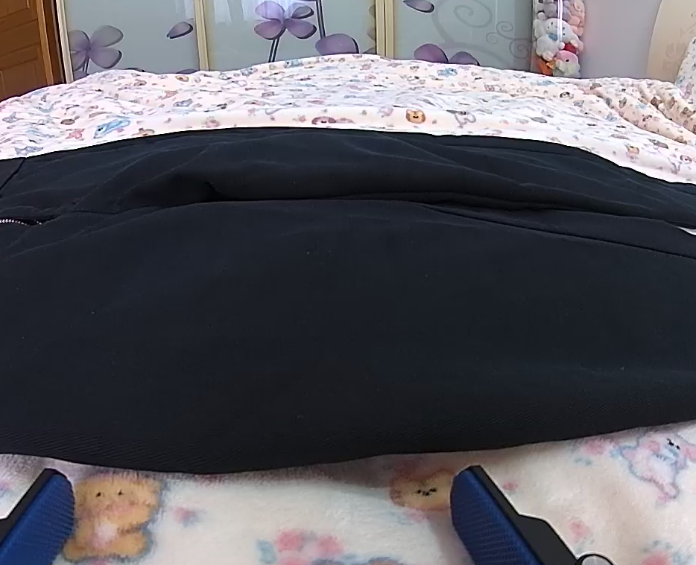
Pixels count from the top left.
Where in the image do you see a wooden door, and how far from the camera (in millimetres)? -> (x=5, y=2), 1893 millimetres
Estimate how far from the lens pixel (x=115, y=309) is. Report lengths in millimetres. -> 154 millimetres.
